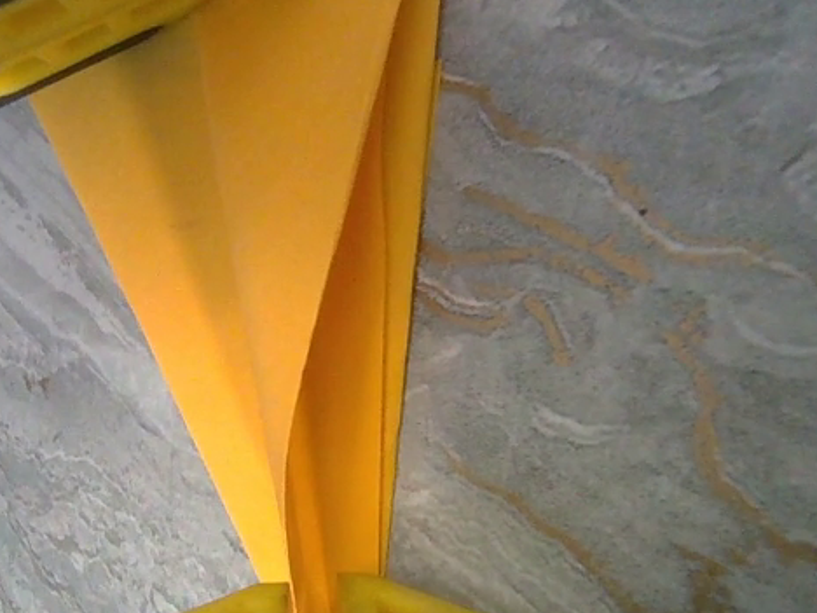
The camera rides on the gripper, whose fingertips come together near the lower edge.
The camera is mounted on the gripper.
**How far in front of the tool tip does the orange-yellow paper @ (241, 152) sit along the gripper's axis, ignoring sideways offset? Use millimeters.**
33 millimeters.

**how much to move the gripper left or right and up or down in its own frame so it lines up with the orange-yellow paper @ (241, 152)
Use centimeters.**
Left 1.1 centimeters / up 5.6 centimeters.

